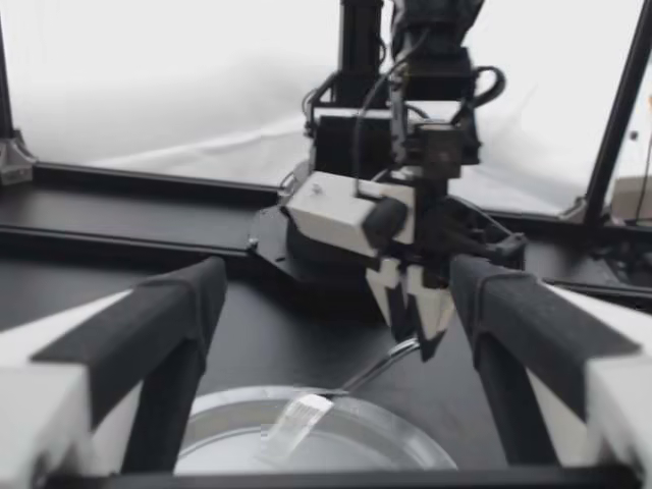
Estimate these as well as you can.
**Quick one: depth of the surface at column 14, row 300?
A: 568 mm B: 178 mm C: 100 mm D: 318 mm**
A

**Measure how much further back the surface at column 79, row 29 is relative to the surface at column 280, row 266.
A: 235 mm B: 470 mm**
A

**Depth-wise, how much farther is the surface at column 524, row 64 than the surface at column 433, row 171?
A: 51 mm B: 516 mm C: 238 mm D: 110 mm**
B

**Could you tell me how far apart the surface at column 280, row 266 and the surface at column 433, row 171 really are?
A: 278 mm B: 135 mm C: 66 mm**
A

